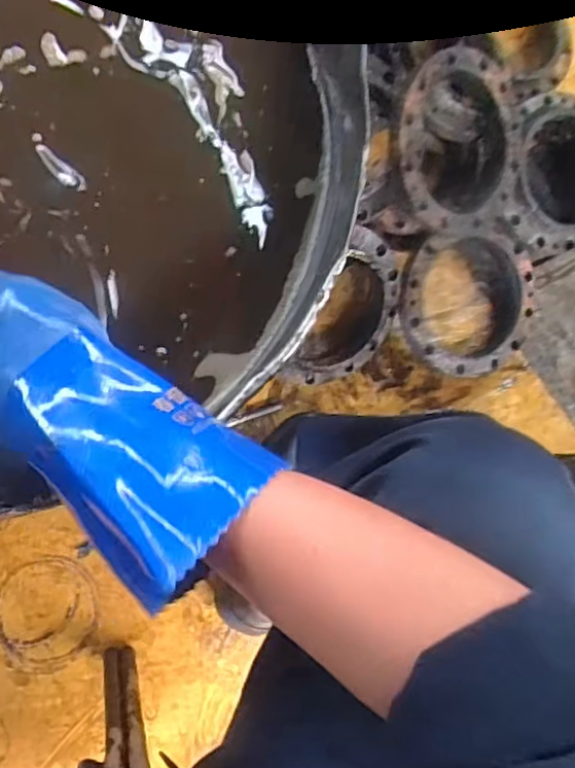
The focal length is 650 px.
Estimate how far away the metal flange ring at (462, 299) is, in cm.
85.8
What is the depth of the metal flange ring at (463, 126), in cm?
77.8
